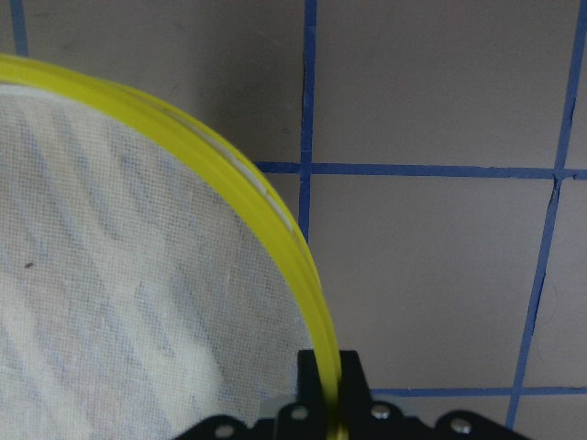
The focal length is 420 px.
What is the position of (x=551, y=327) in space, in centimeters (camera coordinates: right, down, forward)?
(26.2, 11.5, 43.8)

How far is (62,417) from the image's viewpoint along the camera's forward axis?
0.165m

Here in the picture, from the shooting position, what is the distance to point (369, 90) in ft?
1.202

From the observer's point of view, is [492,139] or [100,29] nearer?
[100,29]

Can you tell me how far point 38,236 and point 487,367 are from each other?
44.2 centimetres

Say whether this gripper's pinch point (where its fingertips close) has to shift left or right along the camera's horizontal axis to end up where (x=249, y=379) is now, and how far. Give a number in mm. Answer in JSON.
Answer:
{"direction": "left", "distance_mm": 30}

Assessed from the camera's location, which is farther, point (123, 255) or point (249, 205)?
point (123, 255)

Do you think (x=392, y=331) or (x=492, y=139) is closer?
(x=492, y=139)

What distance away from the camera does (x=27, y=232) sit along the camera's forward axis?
0.152 metres

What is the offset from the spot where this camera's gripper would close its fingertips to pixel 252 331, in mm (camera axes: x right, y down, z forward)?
(-28, -17, 1)

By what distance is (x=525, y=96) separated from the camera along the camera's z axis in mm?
374

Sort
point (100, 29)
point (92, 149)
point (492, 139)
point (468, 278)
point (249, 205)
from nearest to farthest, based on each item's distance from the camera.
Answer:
point (249, 205) < point (92, 149) < point (100, 29) < point (492, 139) < point (468, 278)

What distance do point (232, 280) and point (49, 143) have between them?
0.079 meters

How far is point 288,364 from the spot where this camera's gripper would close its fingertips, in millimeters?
15

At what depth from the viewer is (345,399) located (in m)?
0.124

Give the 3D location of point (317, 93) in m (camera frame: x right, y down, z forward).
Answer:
(0.016, -0.106, 0.365)

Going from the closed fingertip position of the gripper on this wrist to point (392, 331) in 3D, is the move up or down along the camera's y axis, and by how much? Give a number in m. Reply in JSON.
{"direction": "down", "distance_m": 0.056}

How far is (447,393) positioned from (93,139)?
17.37 inches

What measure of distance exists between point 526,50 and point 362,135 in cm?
15.7

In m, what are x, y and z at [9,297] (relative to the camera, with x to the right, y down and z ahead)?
(-0.107, 0.030, 0.155)

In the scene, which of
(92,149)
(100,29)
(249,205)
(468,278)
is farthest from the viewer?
(468,278)

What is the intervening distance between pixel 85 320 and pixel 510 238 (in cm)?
37.9

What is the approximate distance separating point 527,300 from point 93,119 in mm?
431

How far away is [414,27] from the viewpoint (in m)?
0.354

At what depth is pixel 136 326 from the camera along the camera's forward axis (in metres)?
0.161

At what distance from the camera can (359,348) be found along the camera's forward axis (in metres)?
0.434

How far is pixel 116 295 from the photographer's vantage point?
158mm
